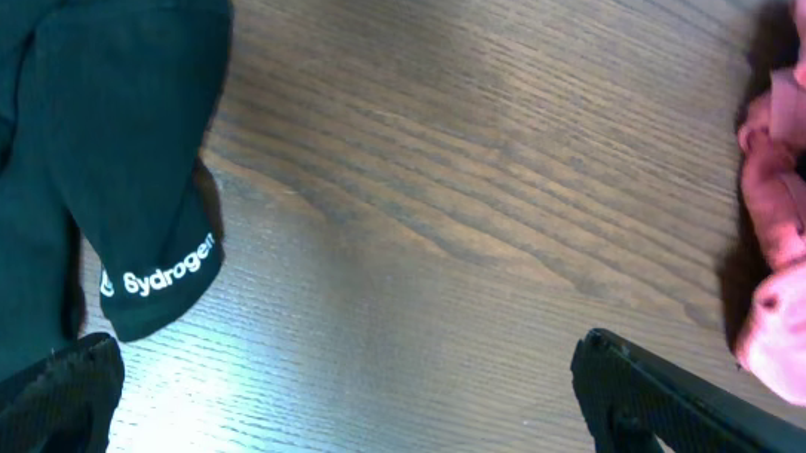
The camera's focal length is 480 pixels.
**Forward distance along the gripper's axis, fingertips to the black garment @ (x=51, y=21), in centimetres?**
17.7 centimetres.

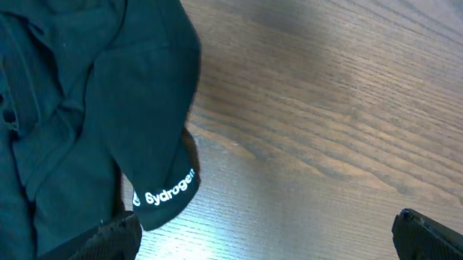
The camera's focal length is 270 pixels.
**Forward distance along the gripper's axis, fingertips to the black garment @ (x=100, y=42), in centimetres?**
18.4 centimetres.

